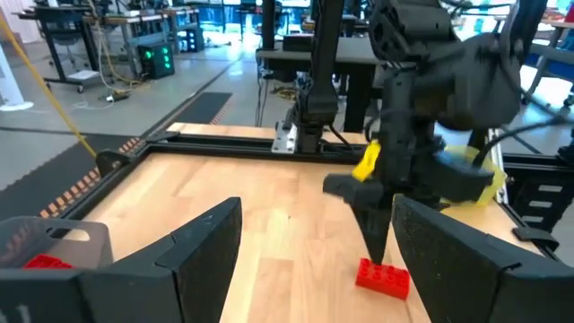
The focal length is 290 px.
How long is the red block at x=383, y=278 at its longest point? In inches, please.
2.4
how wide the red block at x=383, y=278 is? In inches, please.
1.3
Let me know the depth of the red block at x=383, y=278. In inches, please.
14.3
